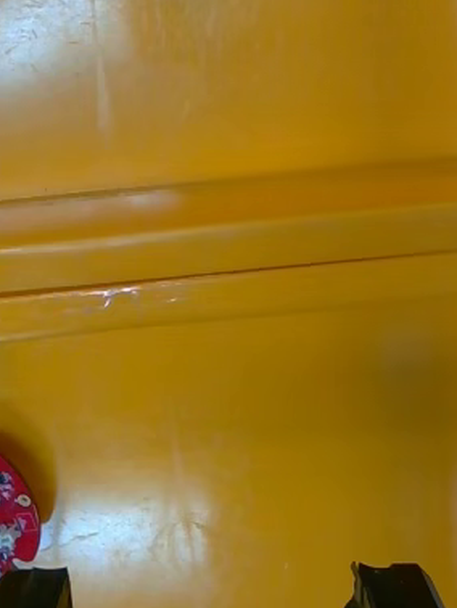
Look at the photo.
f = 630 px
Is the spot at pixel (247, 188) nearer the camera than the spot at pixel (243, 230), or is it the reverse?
The spot at pixel (243, 230), by the look of it.

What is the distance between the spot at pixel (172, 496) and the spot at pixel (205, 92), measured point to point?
18.0 cm or so.

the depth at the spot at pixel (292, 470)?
I'd say 29.2 cm.

